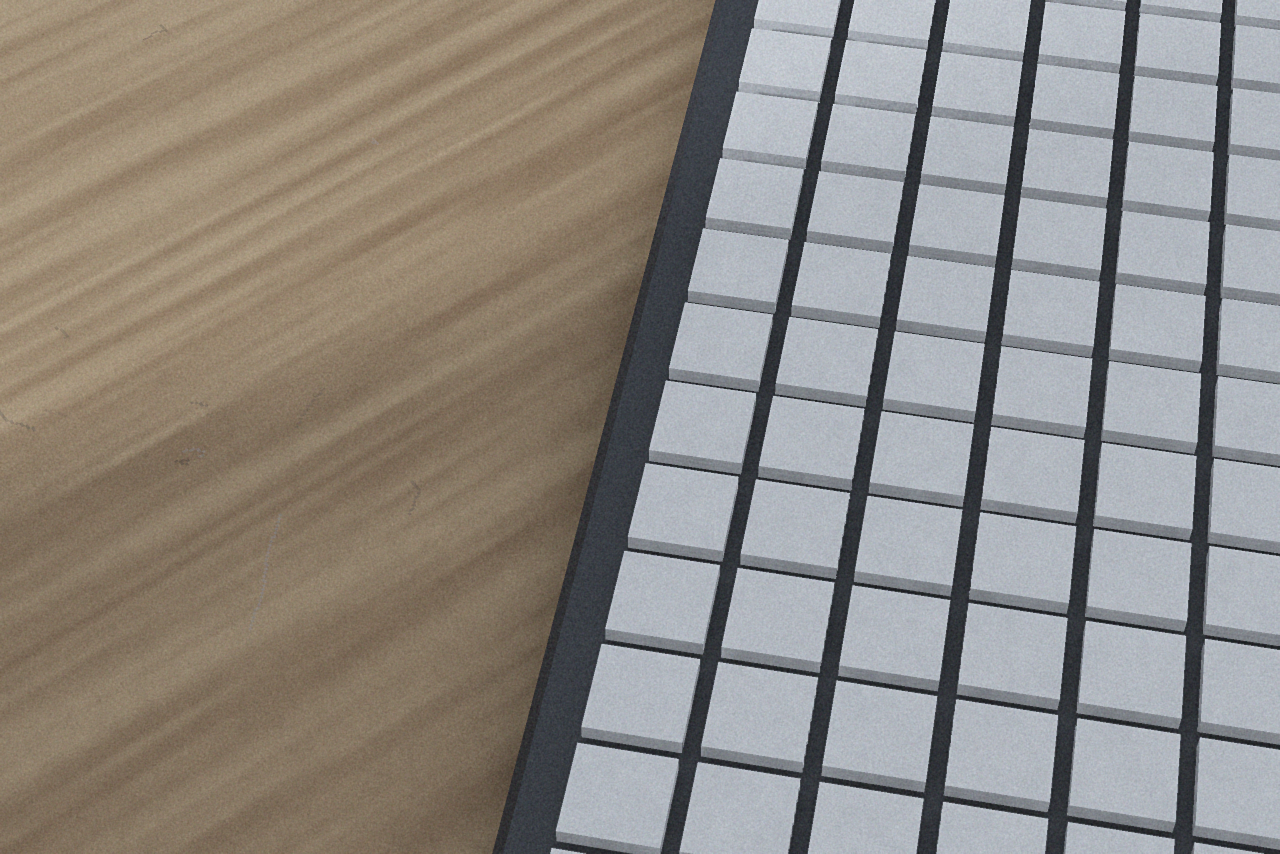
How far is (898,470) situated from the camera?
1.355 ft

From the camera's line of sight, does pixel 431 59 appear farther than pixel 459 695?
Yes

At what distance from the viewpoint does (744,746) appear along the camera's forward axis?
1.239 feet

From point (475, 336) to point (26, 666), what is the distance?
104 mm

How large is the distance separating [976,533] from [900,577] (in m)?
0.018

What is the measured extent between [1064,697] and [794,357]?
0.081 meters

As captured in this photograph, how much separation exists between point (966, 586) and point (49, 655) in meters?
0.154

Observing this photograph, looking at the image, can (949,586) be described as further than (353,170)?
No

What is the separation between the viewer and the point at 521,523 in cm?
42.7

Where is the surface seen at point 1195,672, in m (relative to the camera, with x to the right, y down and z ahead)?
(0.089, 0.039, 0.390)

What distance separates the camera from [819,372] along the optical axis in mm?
427

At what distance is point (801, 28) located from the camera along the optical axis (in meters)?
0.488

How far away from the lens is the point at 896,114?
47.0 centimetres

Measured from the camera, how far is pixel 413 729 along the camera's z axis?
0.400m

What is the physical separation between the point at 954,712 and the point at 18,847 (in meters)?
0.150

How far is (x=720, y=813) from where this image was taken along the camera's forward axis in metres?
0.370

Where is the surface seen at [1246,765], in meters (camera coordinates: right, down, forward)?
(0.094, 0.052, 0.375)

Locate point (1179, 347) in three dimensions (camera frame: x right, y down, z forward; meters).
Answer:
(0.096, -0.014, 0.431)

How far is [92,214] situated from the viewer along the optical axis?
477 millimetres

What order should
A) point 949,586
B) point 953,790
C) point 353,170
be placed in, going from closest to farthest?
1. point 953,790
2. point 949,586
3. point 353,170

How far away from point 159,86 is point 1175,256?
8.19 inches

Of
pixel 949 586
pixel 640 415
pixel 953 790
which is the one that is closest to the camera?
pixel 953 790

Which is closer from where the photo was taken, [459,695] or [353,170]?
[459,695]
